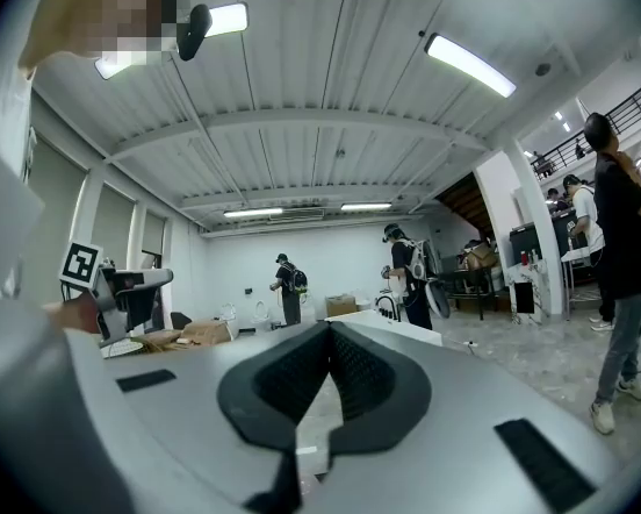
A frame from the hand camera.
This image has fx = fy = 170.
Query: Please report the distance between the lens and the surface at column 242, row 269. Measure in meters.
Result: About 4.381 meters.
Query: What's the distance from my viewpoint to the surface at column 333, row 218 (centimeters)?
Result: About 464.9 centimeters.
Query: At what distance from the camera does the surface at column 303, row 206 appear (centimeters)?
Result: About 402.1 centimeters.
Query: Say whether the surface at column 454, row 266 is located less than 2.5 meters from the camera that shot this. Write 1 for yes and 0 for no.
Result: 0
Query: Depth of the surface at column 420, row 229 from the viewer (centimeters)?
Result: About 493.8 centimeters.
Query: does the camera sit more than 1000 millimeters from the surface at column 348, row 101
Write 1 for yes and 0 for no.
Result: 1
